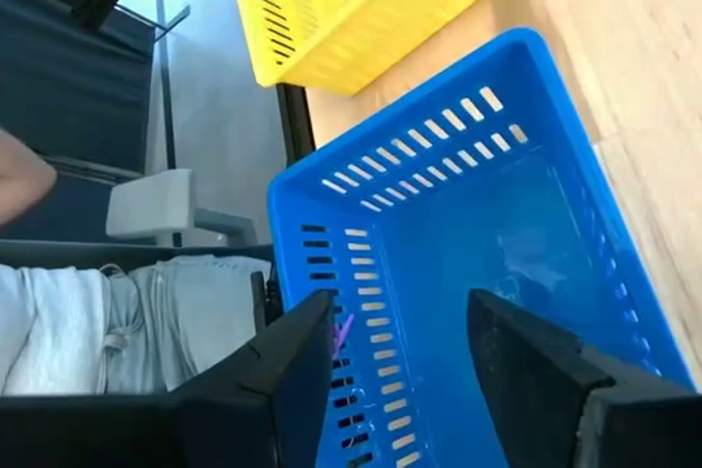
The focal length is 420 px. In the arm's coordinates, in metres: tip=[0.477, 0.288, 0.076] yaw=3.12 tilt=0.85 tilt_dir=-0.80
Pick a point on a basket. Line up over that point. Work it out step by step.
Basket: at (325, 43)
Spot straight below the gripper: (512, 309)
Error right in the image: about -0.049 m
Error up in the image: about 0.107 m
Image right, in the arm's axes = (cos(yaw), sin(yaw)) = (cos(3.12), sin(3.12)) = (-1.000, 0.022)
Image up, in the arm's axes = (-sin(yaw), cos(yaw)) = (-0.022, -1.000)
Move = error right * image right + error up * image up = -0.049 * (-1.000, 0.022) + 0.107 * (-0.022, -1.000) = (0.047, -0.108) m
Target = tip + move = (0.477, 0.288) + (0.047, -0.108) = (0.524, 0.180) m
Length of the move = sqrt(0.047^2 + (-0.108)^2) = 0.118 m
Lined up already (within 0.02 m)? 0.118 >= 0.02, so no
